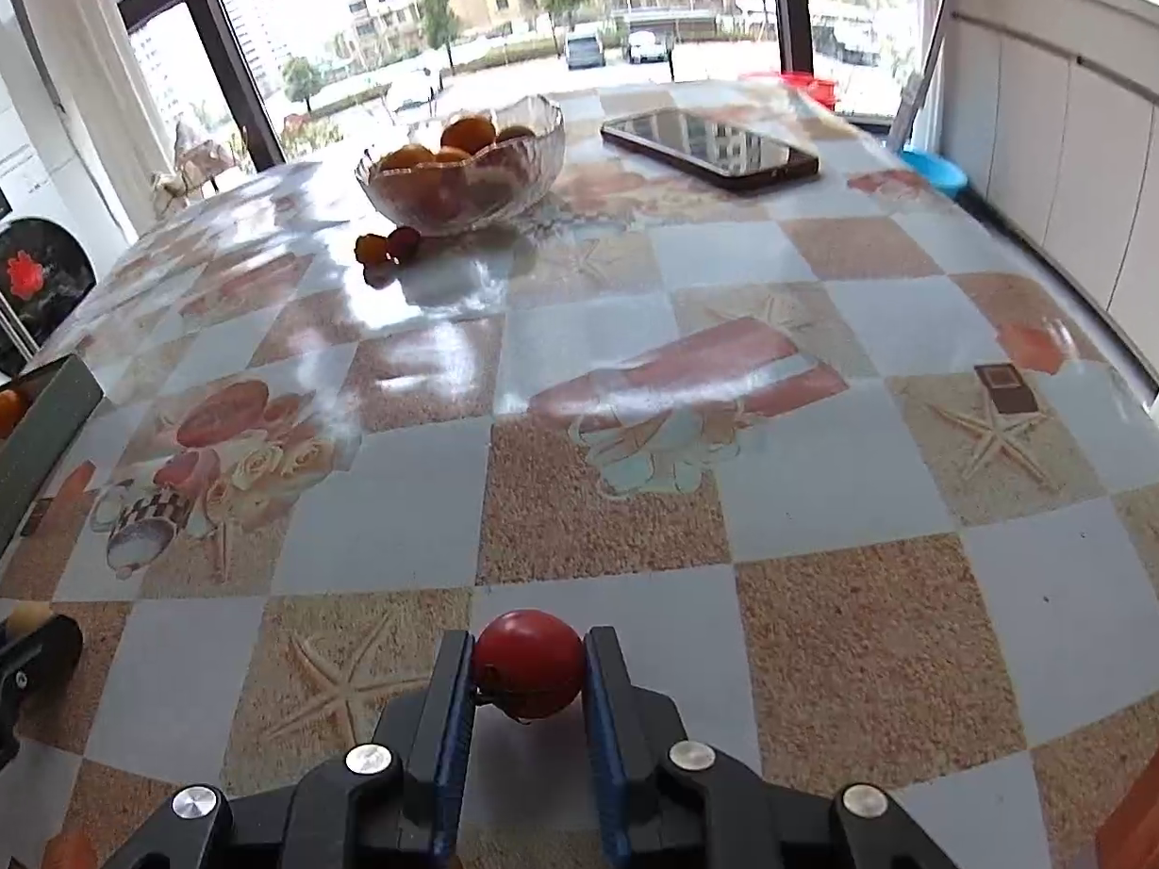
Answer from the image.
[request] Would the lens need a shorter focus distance for the phone at (730, 155) than for the red fruit at (526, 658)?
[reply] no
[request] Viewing this image upside down (turned, not mirrored), which side of the phone at (730, 155) is the red fruit at (526, 658) on, right or left?
[reply] right
[request] A robot computes the horizontal offset from the red fruit at (526, 658) to the phone at (730, 155) in image pixels, with x increasing rightward. Is that offset positive or negative?
[reply] positive
[request] In a NumPy image array indexed as img[row, col] with row 0 at the top, is the row index of the red fruit at (526, 658) larger than that of the phone at (730, 155)?
[reply] yes
